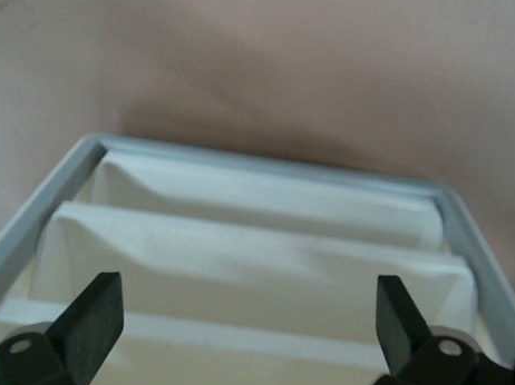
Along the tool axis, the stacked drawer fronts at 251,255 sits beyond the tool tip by 3.6 inches.
